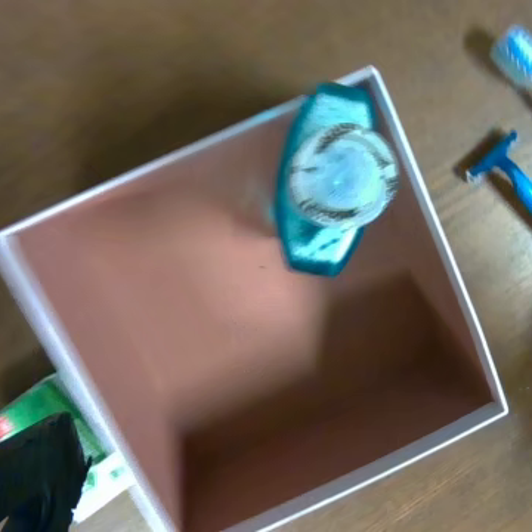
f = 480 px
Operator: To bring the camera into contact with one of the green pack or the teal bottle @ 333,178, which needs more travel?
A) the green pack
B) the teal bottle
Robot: A
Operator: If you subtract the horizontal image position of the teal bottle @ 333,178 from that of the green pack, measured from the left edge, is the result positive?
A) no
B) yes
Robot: A
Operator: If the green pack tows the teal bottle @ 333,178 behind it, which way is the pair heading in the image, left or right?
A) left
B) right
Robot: A
